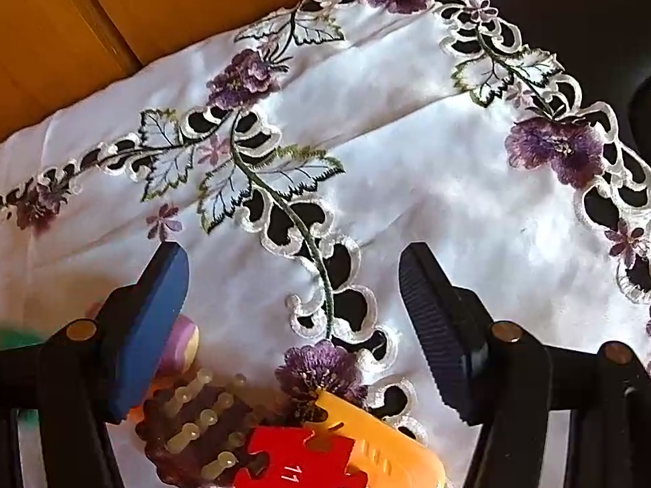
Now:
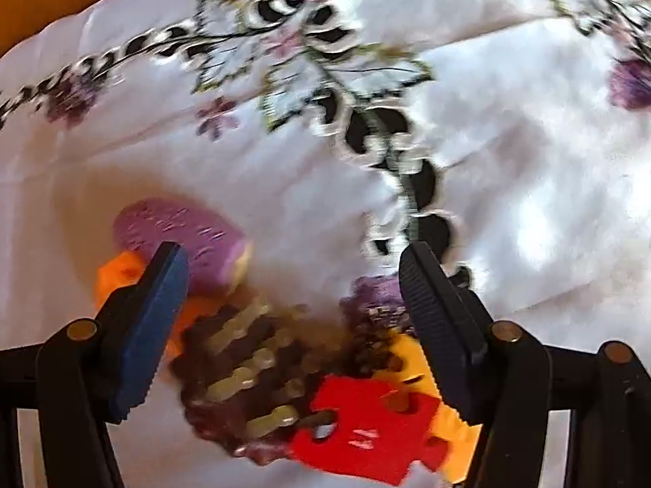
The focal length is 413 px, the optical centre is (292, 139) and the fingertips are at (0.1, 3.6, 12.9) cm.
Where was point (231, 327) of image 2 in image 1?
[181, 394]
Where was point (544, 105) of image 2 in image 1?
[445, 179]
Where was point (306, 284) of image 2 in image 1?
[246, 358]
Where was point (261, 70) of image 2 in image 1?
[197, 177]
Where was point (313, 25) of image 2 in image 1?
[239, 133]
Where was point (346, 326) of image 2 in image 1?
[282, 389]
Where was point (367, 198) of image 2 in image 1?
[292, 281]
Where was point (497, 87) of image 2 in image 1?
[401, 169]
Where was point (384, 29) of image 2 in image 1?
[300, 130]
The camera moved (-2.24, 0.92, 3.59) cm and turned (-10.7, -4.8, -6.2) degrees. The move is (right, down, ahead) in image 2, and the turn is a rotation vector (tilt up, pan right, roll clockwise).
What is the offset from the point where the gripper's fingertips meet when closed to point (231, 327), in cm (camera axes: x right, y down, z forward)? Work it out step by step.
Same point in image 1: (181, 394)
Lens distortion: too large to triangulate
Depth by eye ≈ 12.6 cm
Right of the camera ≈ -2.0 cm
Down from the camera ≈ 6.3 cm
From the fingertips = (right, down, depth) − fingertips = (-2.0, 6.3, 12.6) − (0.1, 3.6, 12.9) = (-2.1, 2.7, -0.3) cm
Between the fingers? no
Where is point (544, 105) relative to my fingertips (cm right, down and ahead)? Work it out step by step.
Same point in image 1: (445, 179)
Lens distortion: too large to triangulate
Depth by eye ≈ 17.6 cm
Right of the camera ≈ 12.4 cm
Down from the camera ≈ -1.7 cm
From the fingertips = (right, down, depth) − fingertips = (12.4, -1.7, 17.6) − (0.1, 3.6, 12.9) = (12.3, -5.3, 4.7) cm
Between the fingers? no
